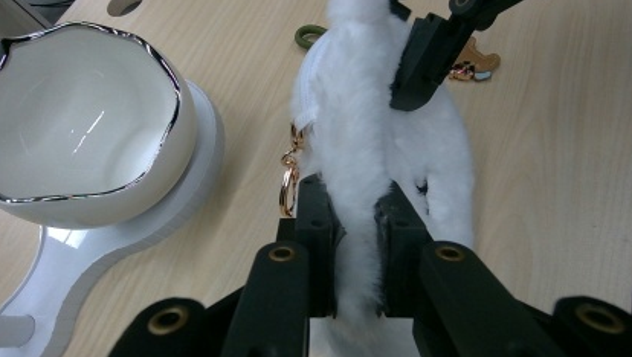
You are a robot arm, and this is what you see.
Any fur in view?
yes
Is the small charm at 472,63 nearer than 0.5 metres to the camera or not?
yes
